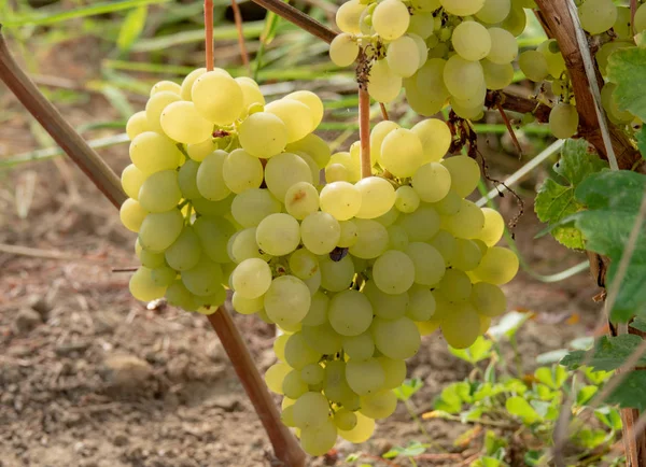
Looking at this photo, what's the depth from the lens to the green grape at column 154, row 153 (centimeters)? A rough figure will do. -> Roughly 55 cm.
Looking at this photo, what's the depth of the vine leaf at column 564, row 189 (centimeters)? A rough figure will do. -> Roughly 55 cm.
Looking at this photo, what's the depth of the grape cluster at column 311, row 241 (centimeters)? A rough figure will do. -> Roughly 51 cm.
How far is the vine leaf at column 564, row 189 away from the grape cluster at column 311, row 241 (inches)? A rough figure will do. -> It's about 5 in.
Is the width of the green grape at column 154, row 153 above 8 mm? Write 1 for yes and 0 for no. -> 1
